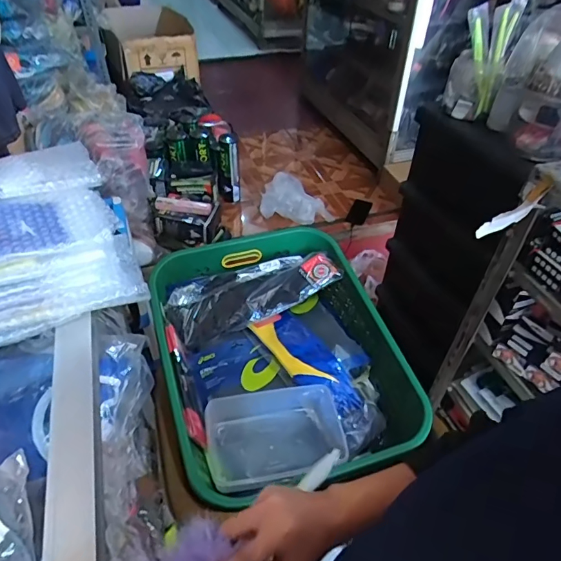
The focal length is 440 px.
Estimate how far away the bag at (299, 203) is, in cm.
170.2
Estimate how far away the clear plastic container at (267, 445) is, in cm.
76.8
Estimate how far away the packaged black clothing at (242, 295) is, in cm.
99.7
